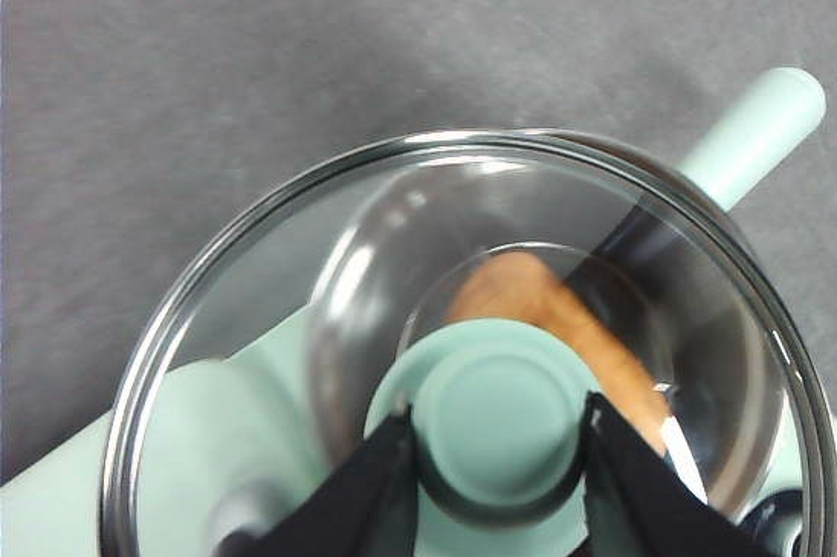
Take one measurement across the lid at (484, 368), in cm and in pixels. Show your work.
True size: about 15.4 cm
Opposite edges: (127, 372), (809, 365)
Size in pixels = sqrt((809 - 127)^2 + (372 - 365)^2) = 682 px
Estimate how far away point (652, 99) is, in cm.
42.1
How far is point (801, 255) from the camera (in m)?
0.387
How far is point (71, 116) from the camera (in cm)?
41.7
